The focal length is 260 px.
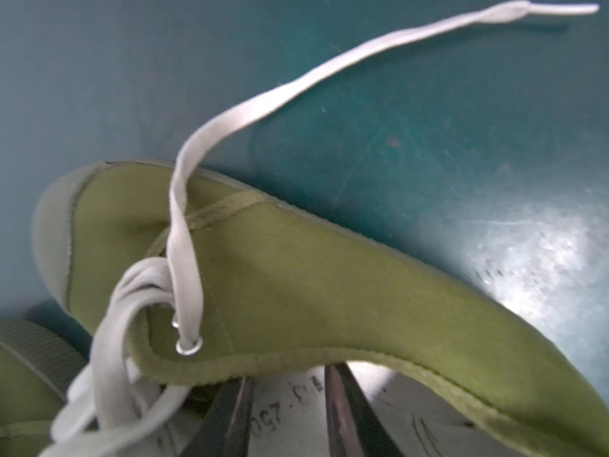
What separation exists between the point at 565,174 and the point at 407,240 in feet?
0.205

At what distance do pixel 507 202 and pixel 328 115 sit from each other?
0.086 meters

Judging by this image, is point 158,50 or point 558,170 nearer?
point 558,170

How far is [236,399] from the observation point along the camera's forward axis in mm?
73

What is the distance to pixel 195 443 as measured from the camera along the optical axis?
0.060m

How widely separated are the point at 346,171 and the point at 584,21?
0.324 feet

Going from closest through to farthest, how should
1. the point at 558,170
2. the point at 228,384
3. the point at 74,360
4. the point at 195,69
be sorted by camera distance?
the point at 228,384, the point at 558,170, the point at 195,69, the point at 74,360

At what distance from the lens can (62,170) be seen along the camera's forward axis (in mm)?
170

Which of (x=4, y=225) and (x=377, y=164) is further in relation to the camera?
(x=4, y=225)

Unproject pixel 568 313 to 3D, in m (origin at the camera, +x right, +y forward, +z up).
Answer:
(0.109, 0.114, -0.033)

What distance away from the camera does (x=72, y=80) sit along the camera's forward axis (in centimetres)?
15.7

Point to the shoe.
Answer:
(322,285)

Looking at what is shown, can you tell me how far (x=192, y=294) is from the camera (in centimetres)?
8.4

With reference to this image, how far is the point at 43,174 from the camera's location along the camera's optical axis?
6.88 inches

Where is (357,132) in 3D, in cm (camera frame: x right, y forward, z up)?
(2.5, 12.2, 4.3)

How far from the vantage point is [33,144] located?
0.172 metres

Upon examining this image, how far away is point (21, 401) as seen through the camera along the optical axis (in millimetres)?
153

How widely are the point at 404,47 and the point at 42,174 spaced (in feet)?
0.812
